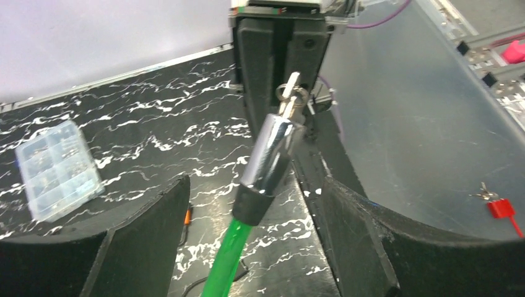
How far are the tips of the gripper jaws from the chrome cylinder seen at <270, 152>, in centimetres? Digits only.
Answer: 2.6
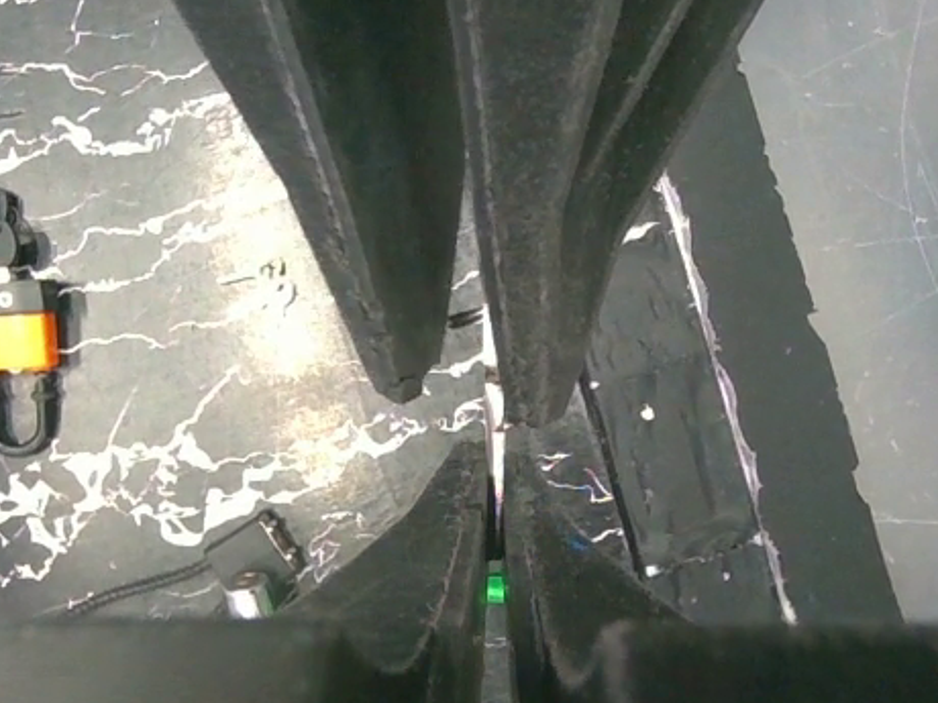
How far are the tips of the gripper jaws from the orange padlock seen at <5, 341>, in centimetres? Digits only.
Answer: 34.4
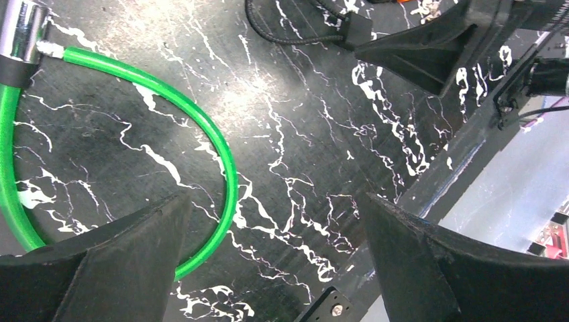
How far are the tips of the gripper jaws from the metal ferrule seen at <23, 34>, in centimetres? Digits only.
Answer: 20.0
